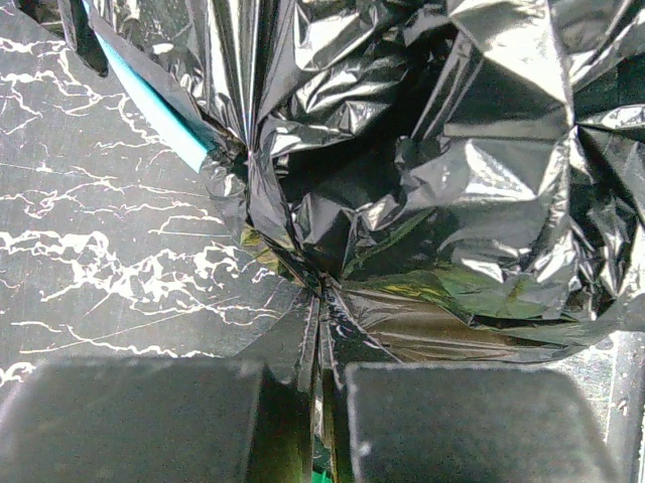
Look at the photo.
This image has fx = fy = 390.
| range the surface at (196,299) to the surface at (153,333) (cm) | 5.4 |
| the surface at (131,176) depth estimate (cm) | 39.3 |
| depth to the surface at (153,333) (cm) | 38.0 |
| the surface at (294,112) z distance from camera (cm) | 10.7 |
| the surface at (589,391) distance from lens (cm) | 3.3 |
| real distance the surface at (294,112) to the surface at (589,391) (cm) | 9.4 |
